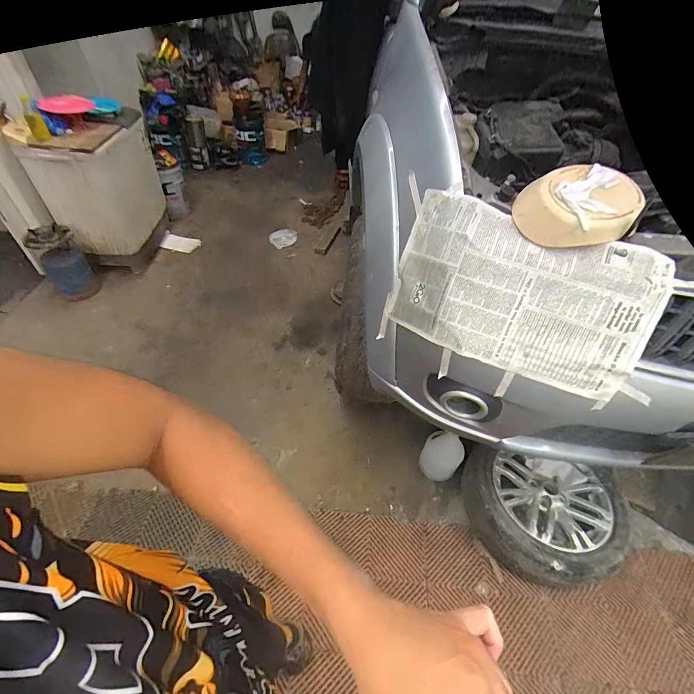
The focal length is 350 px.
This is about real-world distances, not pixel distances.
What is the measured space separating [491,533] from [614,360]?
2.518 ft

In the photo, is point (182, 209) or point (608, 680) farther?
point (182, 209)

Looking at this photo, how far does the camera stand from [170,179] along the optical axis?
2049mm

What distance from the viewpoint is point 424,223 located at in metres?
0.79

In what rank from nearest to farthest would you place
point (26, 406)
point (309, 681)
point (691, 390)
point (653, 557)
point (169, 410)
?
1. point (26, 406)
2. point (169, 410)
3. point (691, 390)
4. point (309, 681)
5. point (653, 557)

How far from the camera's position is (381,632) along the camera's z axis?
24.1 cm

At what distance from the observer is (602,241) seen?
0.67 metres

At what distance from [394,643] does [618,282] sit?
718 mm

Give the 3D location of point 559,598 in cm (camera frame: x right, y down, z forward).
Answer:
(70.6, 83.5, 116.7)

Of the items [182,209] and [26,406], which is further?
[182,209]

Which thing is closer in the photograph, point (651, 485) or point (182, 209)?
point (651, 485)

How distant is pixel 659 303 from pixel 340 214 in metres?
2.17

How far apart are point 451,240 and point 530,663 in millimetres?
1278

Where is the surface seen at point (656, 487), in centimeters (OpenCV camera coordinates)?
(125.5, 57.2, 142.4)

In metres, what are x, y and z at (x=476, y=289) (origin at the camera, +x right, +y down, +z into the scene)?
(0.271, -0.121, 0.733)

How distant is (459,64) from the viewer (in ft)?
3.58

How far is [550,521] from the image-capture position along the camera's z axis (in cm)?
119.4

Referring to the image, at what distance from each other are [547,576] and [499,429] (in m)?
0.59

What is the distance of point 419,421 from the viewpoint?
157.1 cm

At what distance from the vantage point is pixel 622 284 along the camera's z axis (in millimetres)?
662

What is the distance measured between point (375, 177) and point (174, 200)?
1642 mm

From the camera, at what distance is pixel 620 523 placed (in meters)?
1.16

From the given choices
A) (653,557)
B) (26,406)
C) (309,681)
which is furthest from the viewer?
(653,557)
